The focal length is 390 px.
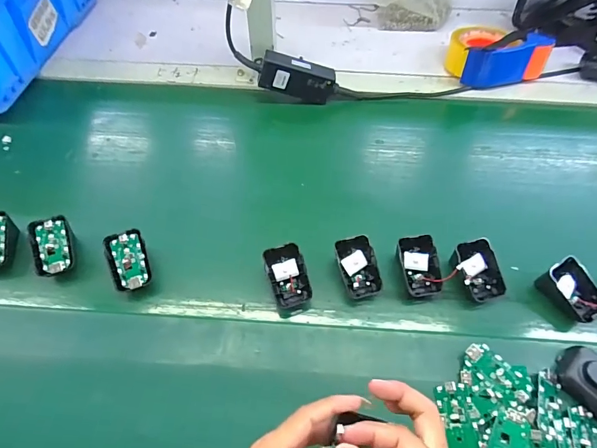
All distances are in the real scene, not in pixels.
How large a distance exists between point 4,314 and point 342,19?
2.442 feet

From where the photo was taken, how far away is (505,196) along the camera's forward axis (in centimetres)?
57.4

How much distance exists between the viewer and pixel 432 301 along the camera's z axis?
0.458 metres

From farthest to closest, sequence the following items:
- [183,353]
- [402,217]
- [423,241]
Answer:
[402,217]
[423,241]
[183,353]

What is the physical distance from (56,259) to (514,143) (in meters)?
0.645

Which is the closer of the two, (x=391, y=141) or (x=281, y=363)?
(x=281, y=363)

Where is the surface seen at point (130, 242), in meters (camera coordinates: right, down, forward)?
(-0.198, 0.022, 0.456)

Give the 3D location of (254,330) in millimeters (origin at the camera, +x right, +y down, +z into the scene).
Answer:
(-48, 116, 423)

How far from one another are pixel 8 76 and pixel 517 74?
0.824 m

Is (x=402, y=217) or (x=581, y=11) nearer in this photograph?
(x=402, y=217)

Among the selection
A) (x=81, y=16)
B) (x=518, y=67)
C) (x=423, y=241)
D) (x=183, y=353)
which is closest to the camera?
(x=183, y=353)

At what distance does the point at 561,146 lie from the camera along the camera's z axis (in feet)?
1.930

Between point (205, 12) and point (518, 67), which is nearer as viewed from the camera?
point (518, 67)

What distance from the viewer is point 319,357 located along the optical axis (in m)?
0.415

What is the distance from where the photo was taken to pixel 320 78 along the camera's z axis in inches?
23.75

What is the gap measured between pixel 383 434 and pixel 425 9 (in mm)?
739

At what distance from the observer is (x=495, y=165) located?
577mm

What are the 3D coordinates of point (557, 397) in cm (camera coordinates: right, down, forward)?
(25.9, 17.3, 38.7)

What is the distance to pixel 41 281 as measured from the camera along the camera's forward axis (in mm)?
464

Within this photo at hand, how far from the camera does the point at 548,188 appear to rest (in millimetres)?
558

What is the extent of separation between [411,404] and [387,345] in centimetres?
12.4

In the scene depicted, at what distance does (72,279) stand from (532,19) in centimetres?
92.1

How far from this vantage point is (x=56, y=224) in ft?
1.532
